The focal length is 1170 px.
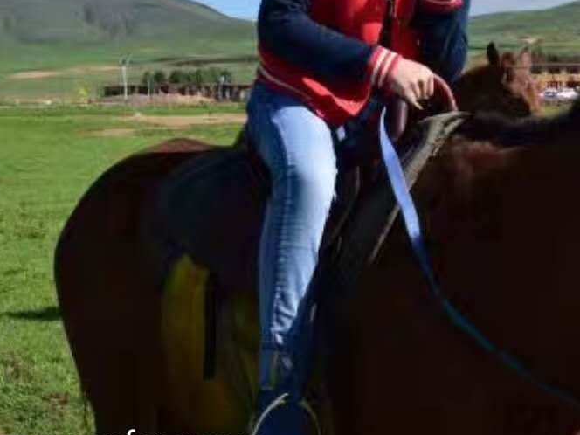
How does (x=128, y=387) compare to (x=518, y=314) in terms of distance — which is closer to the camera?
(x=518, y=314)

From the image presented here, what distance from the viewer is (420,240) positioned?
3.21m

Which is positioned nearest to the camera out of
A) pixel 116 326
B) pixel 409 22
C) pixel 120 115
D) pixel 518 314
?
pixel 518 314

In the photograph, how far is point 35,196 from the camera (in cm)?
2664

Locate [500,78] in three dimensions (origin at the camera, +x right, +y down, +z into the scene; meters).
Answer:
(1.35, -0.90, 7.41)

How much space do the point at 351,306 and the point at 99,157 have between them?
3591 centimetres

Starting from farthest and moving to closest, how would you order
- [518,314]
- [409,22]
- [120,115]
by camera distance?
[120,115] > [409,22] > [518,314]

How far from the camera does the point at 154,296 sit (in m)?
4.33

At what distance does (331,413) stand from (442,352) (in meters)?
0.45

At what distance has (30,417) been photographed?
9.01m

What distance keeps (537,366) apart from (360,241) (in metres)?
0.63

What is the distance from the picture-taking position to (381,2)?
11.7 feet

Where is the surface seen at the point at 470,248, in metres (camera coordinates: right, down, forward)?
(0.50, 0.09, 3.23)

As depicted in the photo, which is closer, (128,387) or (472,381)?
(472,381)

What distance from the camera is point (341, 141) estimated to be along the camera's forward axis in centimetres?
363

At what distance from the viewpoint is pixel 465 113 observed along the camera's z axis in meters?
3.51

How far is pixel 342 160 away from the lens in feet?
11.9

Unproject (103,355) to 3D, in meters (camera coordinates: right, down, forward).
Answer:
(-0.72, 0.53, 4.70)

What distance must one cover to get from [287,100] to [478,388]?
3.46 feet

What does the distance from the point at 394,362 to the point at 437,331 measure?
15 centimetres

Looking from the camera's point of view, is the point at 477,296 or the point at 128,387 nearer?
the point at 477,296

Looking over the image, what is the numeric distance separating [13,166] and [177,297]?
32.4m

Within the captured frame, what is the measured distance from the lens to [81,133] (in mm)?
53320
